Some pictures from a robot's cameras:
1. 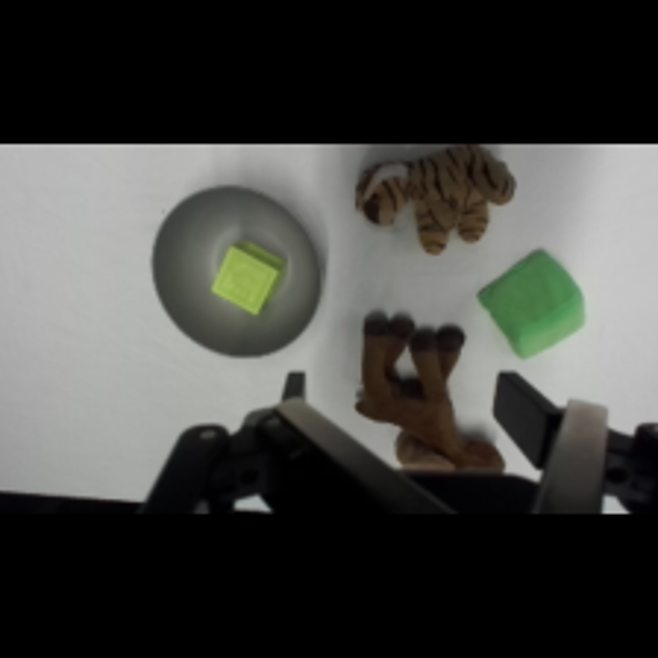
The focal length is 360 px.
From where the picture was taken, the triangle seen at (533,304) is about 362 mm away.
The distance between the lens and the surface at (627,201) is 364 mm.
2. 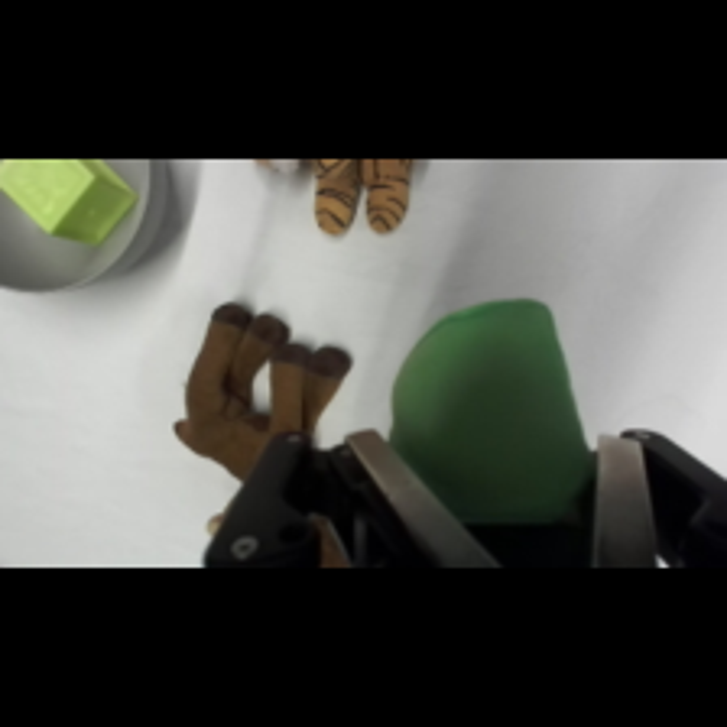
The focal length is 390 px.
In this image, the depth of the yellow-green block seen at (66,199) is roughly 276 mm.
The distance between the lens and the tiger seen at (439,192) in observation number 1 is 318 mm.
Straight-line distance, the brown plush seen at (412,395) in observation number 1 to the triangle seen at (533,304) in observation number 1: 158 mm.
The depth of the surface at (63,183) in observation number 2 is 275 mm.
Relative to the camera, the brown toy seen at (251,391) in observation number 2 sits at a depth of 335 mm.
